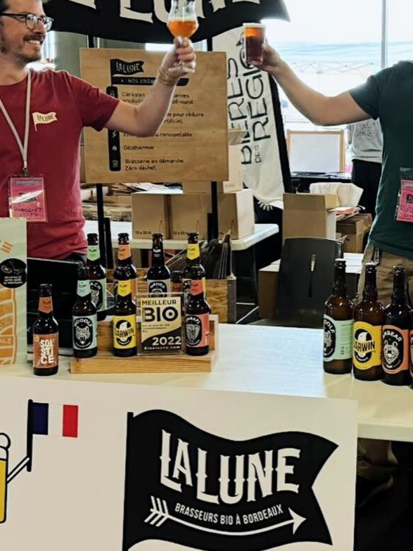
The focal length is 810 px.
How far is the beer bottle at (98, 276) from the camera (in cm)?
187.0
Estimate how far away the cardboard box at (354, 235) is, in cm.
568.0
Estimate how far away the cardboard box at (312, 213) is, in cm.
494.9
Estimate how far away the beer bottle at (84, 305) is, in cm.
176.8
